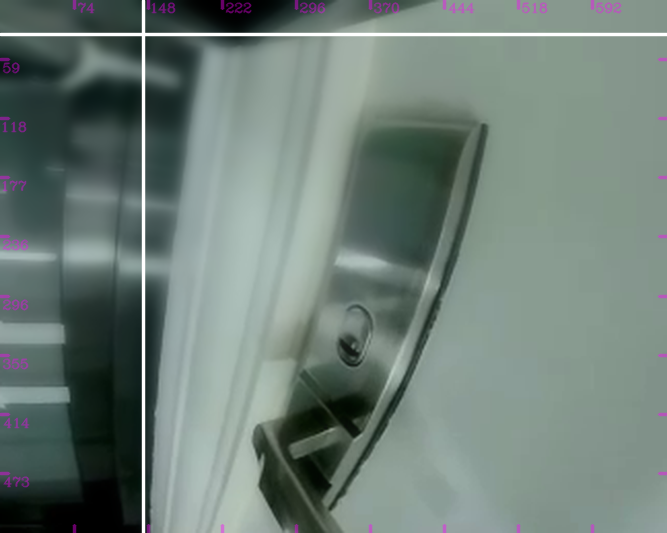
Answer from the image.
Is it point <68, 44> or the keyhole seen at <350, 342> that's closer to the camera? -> point <68, 44>
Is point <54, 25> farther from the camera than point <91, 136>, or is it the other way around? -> point <91, 136>
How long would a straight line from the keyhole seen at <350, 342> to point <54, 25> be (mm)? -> 212
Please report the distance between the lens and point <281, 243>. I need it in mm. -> 209
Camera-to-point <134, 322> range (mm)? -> 518
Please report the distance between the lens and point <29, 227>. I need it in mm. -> 385
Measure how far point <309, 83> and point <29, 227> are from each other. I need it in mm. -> 569
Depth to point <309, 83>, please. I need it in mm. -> 174
